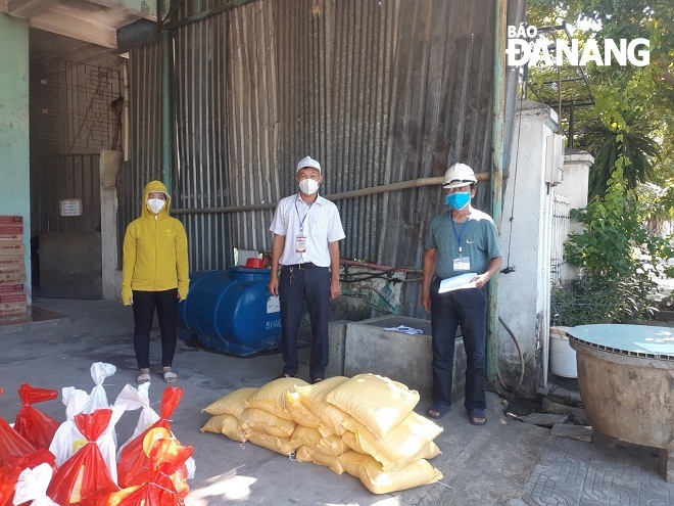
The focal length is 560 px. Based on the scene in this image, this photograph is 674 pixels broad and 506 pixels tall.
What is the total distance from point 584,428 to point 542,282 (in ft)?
4.53

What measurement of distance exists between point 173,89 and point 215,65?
96cm

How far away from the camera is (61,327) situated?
689cm

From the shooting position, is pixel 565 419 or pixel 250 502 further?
pixel 565 419

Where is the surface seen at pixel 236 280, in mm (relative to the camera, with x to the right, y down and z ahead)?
(-1043, 286, 5766)

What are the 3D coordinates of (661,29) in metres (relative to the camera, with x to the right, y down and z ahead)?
(3.20, -2.21, 5.50)

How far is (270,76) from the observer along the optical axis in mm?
6473

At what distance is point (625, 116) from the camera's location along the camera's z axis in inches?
325

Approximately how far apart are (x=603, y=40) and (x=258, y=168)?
13.3ft

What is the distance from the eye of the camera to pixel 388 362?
4582mm

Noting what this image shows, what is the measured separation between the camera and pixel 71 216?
948 cm

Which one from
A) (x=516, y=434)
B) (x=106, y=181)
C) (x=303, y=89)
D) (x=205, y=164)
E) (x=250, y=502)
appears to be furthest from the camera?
(x=106, y=181)

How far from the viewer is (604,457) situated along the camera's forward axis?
3473 millimetres

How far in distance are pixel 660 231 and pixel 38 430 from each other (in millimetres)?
16527

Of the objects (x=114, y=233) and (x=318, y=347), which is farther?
(x=114, y=233)

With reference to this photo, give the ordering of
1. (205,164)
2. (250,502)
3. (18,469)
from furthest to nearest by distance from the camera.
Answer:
(205,164) > (250,502) > (18,469)

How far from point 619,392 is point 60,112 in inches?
427

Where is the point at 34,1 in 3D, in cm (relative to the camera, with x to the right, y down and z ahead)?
(-361, -300, 664)

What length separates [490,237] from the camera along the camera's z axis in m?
3.96

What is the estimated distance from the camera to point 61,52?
1028 centimetres

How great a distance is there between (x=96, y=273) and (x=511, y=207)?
7.06 metres

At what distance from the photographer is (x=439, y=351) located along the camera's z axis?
4.08 m
